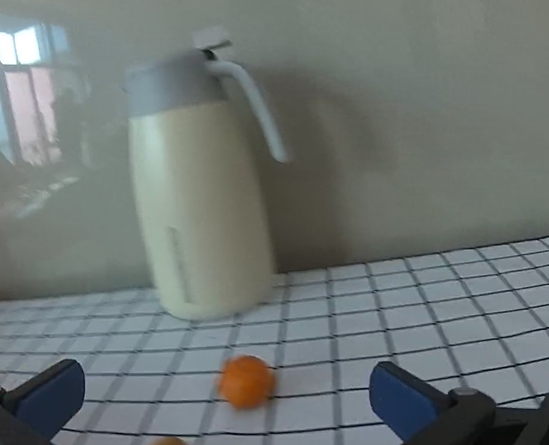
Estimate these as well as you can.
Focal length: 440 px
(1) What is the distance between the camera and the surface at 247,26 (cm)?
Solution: About 50.0 cm.
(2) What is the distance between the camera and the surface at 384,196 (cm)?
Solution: About 53.8 cm.
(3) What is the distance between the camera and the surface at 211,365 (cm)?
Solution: About 36.4 cm.
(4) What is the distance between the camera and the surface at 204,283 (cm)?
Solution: About 42.9 cm.
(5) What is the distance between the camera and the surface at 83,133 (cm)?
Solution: About 55.0 cm.
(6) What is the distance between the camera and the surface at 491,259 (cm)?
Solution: About 47.4 cm.
